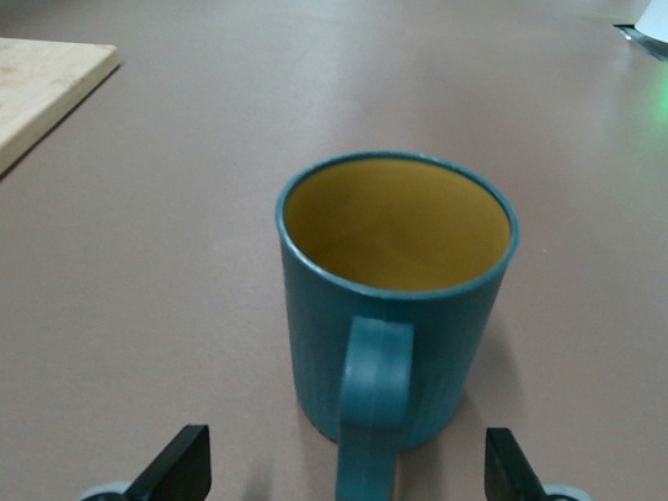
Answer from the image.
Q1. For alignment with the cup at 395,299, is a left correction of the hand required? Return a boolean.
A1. false

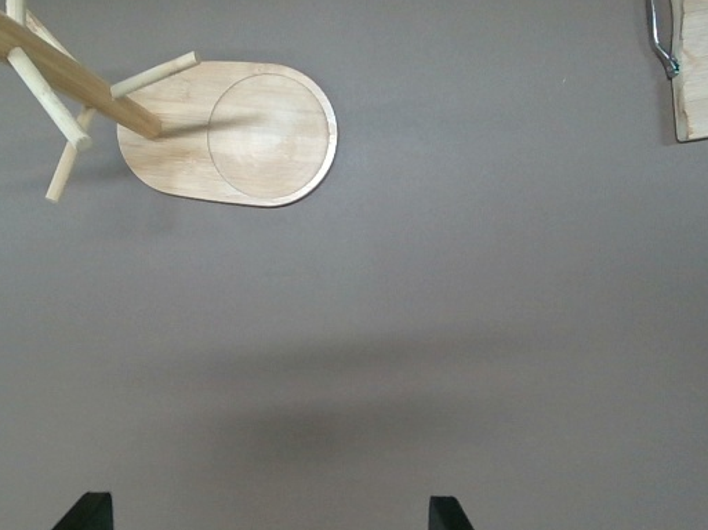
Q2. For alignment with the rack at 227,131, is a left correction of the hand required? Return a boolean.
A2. true

